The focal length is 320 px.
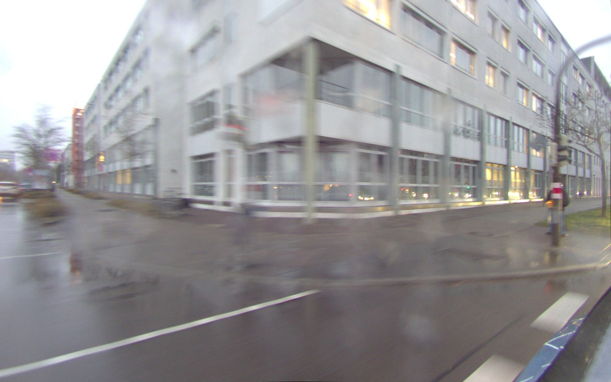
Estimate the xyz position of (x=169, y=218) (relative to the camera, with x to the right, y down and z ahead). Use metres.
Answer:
(-5.53, 1.26, 13.26)

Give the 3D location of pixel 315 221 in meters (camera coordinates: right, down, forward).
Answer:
(0.54, 1.24, 12.04)

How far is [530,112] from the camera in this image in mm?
28483

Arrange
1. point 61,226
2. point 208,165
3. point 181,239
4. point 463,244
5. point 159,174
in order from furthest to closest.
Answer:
1. point 159,174
2. point 208,165
3. point 61,226
4. point 181,239
5. point 463,244

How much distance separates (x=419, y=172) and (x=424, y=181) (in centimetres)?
84

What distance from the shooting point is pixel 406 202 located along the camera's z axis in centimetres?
1652

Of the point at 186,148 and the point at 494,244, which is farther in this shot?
the point at 186,148

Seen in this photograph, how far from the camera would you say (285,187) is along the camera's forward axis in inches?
563

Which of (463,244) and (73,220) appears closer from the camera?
(463,244)

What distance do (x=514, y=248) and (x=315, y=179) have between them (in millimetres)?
6603

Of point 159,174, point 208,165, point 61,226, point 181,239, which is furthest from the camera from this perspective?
point 159,174

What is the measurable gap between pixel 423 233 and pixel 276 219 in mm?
5863

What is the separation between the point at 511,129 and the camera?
25.5 metres

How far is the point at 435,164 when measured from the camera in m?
19.0

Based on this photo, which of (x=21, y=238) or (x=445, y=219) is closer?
(x=21, y=238)

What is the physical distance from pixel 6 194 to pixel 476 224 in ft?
128

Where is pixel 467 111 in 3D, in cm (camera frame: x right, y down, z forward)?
(1086, -474, 2060)

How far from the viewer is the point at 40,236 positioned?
32.3ft

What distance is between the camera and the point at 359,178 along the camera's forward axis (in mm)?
14157

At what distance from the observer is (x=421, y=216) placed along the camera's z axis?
14.5 meters

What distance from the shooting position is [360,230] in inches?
418

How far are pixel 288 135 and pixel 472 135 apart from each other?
702 inches

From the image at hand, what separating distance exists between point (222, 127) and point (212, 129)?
60.7 inches
